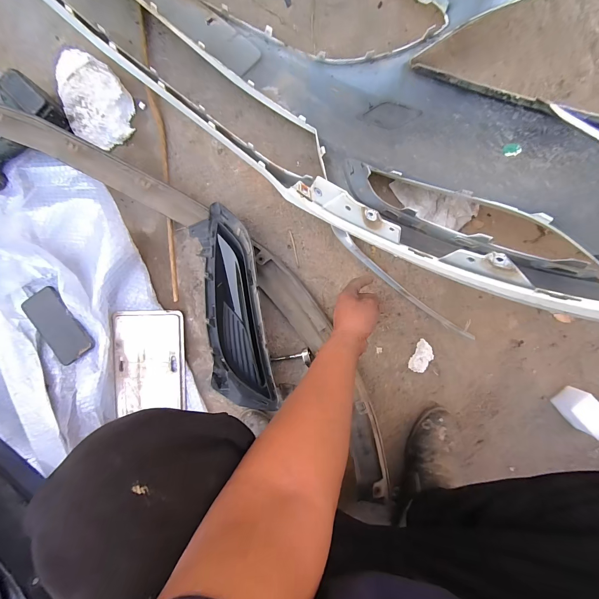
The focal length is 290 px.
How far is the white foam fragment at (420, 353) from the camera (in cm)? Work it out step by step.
Opposite edges: (428, 342), (414, 372)
True size ≈ 6.8 cm
Apparent size = √((428 - 414)² + (372 - 342)²) = 33 px
Distance from the camera = focal length × true size / apparent size = 290 × 6.8 / 33 = 59.8 cm
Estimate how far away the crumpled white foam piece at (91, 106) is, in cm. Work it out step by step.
Opposite edges: (61, 51), (126, 141)
True size ≈ 23.2 cm
Apparent size = √((126 - 61)² + (141 - 51)²) = 111 px
Distance from the camera = focal length × true size / apparent size = 290 × 23.2 / 111 = 60.6 cm
